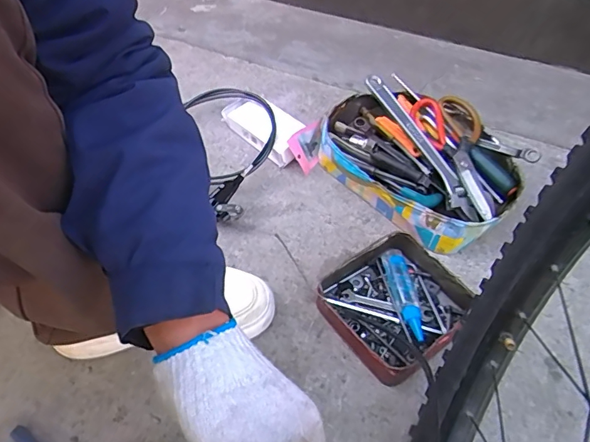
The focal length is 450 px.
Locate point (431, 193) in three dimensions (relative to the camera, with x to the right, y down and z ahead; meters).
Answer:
(0.207, -0.041, 0.680)

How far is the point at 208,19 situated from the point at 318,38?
0.277 metres

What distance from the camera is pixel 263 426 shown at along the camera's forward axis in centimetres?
24.8

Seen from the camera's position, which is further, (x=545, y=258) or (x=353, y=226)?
(x=353, y=226)

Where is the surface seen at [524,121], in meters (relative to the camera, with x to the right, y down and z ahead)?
(0.408, -0.178, 0.798)

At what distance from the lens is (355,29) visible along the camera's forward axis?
40.45 inches

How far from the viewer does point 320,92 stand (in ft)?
2.851

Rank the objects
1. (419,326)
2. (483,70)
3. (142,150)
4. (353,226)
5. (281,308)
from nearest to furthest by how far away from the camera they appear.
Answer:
(142,150), (419,326), (281,308), (353,226), (483,70)

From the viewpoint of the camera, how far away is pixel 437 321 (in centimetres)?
57.9

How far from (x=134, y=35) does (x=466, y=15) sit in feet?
2.653

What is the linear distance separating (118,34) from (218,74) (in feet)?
2.066

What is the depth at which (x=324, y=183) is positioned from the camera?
0.741 meters

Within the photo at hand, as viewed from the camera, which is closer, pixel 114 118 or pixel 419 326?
pixel 114 118

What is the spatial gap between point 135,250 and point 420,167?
1.659ft

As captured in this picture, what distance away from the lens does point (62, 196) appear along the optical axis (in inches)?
12.47

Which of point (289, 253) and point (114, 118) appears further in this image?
point (289, 253)

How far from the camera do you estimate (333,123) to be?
76.8cm

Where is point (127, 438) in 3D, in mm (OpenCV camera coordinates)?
(-195, 254, 524)

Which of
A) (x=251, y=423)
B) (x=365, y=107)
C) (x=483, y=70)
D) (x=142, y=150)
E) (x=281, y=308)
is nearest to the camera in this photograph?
(x=251, y=423)

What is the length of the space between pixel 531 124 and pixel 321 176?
38.5 cm

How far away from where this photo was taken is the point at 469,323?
46.8cm

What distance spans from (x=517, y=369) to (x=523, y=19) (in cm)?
68.0

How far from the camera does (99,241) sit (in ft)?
0.985
